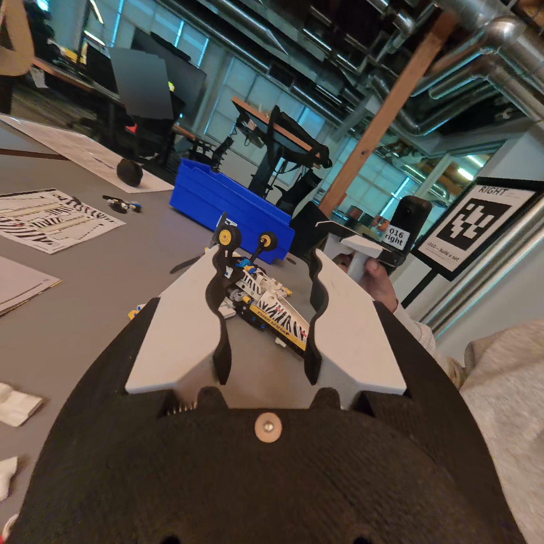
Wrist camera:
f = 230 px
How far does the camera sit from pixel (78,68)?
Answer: 2.736 m
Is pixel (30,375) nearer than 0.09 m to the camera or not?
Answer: nope
